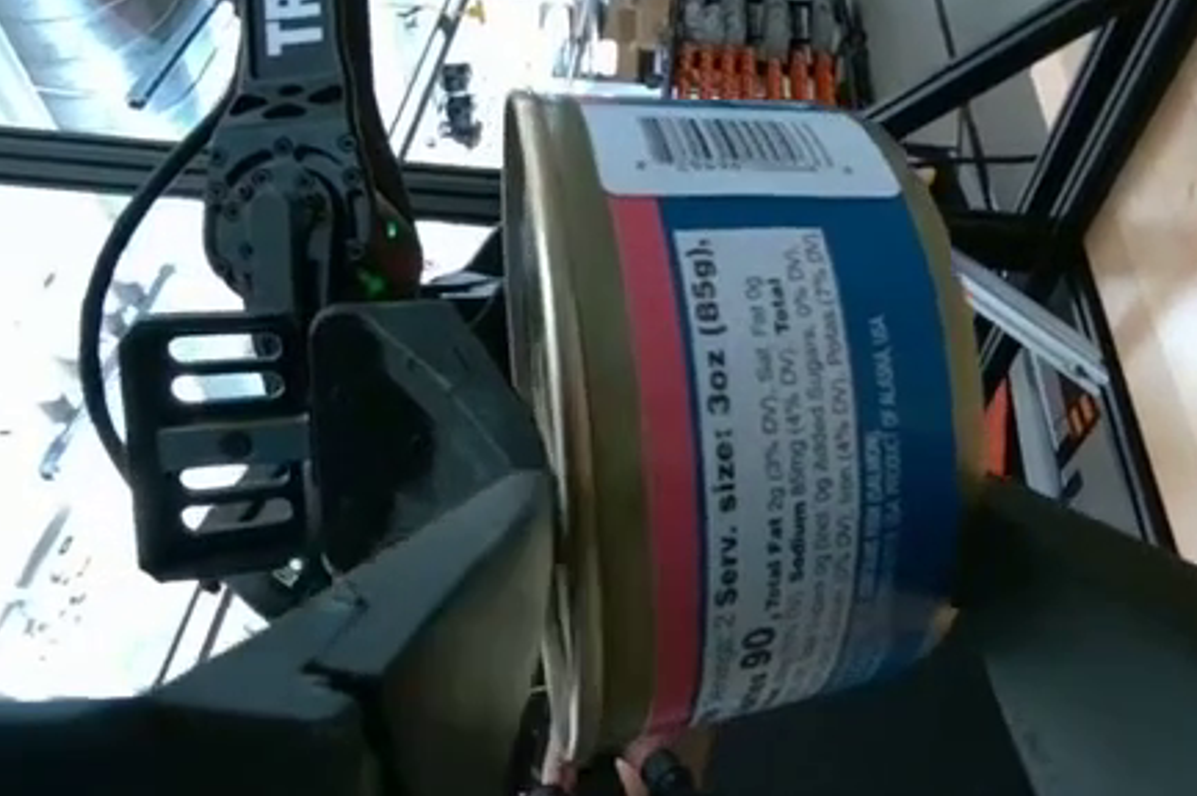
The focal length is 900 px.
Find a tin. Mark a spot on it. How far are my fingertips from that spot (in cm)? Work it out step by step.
Where the fingertips would meet: at (764, 509), depth ~ 10.9 cm
Tin: at (745, 327), depth ~ 9.3 cm
Ahead = object depth - fingertip depth = 9.3 - 10.9 = -1.6 cm
Right of the fingertips ~ -0.4 cm
Down from the fingertips ~ -2.2 cm
Straight-line distance = sqrt(ahead**2 + right**2 + down**2) = sqrt((-1.6)**2 + (-0.4)**2 + (-2.2)**2) = 2.7 cm
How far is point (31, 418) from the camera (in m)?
2.093
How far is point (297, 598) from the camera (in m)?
0.201
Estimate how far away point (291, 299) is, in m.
0.266
